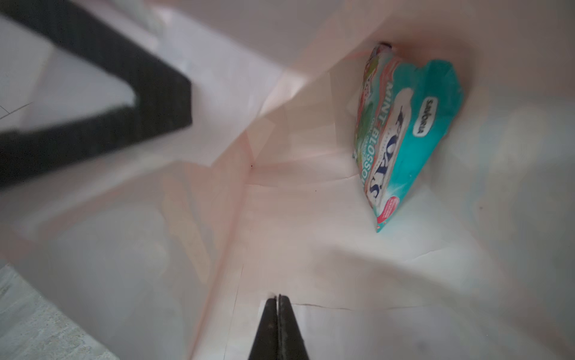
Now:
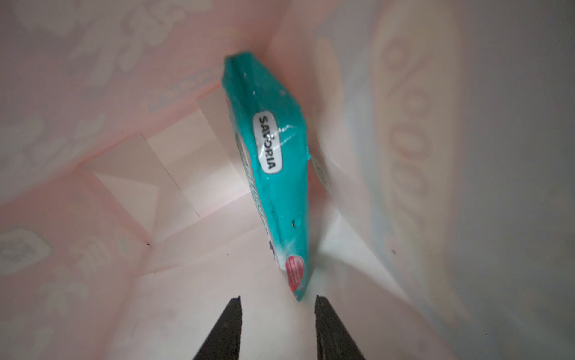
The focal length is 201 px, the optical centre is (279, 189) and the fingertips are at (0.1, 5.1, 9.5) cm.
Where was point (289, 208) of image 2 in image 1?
[414, 163]
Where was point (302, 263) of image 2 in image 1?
[396, 205]
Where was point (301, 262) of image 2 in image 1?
[396, 203]
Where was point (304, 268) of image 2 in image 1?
[394, 209]
